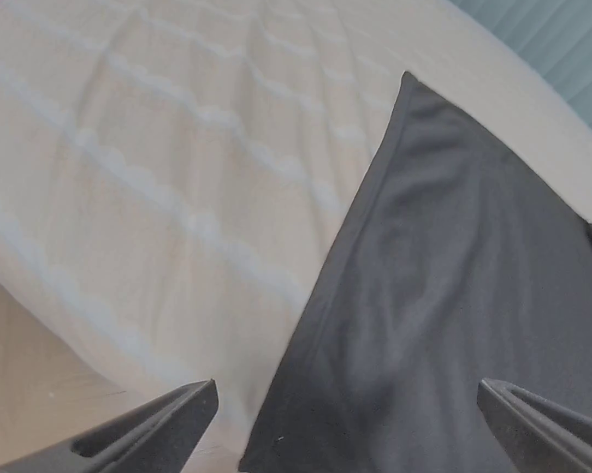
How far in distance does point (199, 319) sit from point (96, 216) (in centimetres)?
8.6

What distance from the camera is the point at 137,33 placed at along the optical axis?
223mm

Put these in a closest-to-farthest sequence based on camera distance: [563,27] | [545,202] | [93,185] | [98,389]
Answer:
1. [98,389]
2. [93,185]
3. [545,202]
4. [563,27]

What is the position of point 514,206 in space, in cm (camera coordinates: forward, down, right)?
(27.1, -3.8, 25.4)

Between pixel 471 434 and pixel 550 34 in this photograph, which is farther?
pixel 550 34

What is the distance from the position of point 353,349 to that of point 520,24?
171.4cm

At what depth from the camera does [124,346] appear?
0.133 meters

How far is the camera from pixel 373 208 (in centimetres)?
20.4

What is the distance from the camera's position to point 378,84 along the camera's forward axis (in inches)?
11.52

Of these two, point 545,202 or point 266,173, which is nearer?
point 266,173

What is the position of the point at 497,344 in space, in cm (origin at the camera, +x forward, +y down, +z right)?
(18.2, 8.8, 16.0)

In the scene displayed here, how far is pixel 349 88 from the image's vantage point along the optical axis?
26.9cm

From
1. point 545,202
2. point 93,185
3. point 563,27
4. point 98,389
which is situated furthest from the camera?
point 563,27

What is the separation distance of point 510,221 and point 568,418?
11.02 inches

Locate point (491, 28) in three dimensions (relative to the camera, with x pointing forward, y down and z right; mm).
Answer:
(1023, -1082, 937)

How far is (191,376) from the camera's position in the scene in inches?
5.33

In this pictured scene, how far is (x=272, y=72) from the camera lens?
246 mm

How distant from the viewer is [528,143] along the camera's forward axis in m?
0.385

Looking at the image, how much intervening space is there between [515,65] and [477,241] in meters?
0.940

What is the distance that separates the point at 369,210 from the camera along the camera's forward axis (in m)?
0.202

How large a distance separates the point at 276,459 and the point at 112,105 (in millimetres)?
252

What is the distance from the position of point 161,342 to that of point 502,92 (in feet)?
2.280

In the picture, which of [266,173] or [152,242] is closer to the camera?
[152,242]
